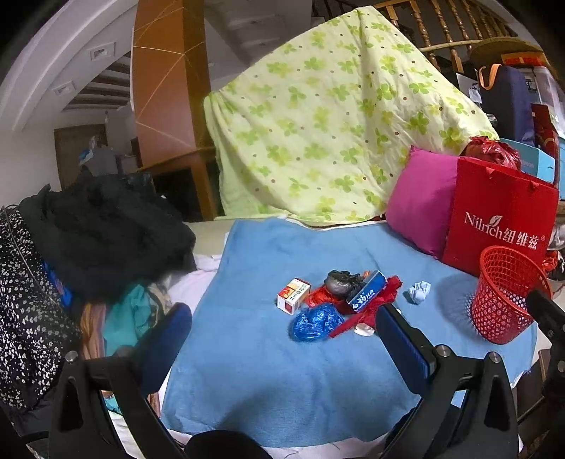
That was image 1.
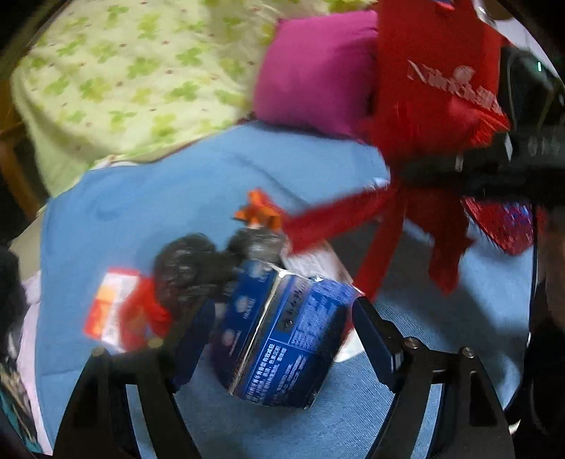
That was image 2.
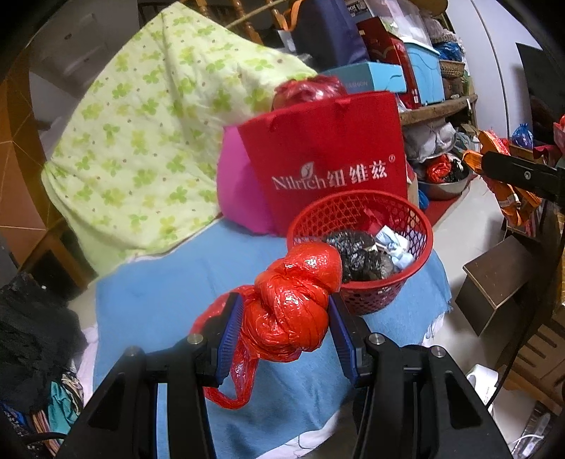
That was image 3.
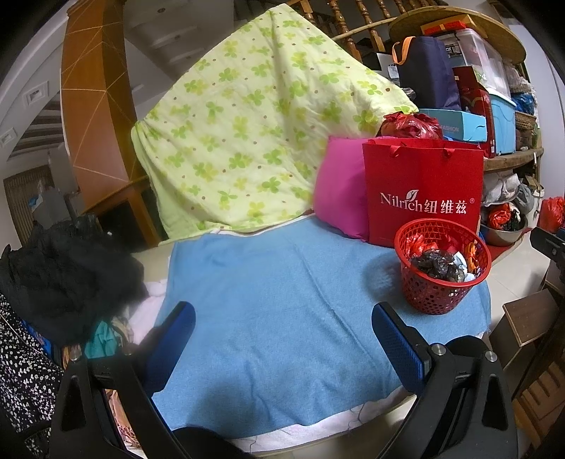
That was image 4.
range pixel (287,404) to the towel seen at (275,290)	33.5 centimetres
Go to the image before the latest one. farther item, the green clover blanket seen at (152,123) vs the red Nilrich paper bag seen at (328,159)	The green clover blanket
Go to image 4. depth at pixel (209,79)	93.5 centimetres
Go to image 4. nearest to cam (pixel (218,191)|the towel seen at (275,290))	The towel seen at (275,290)
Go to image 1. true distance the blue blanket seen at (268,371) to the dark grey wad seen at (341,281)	23.8 centimetres
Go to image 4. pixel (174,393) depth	34.9 centimetres
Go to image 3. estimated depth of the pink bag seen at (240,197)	63.0 centimetres
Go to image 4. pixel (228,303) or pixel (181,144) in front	Pixel (228,303)
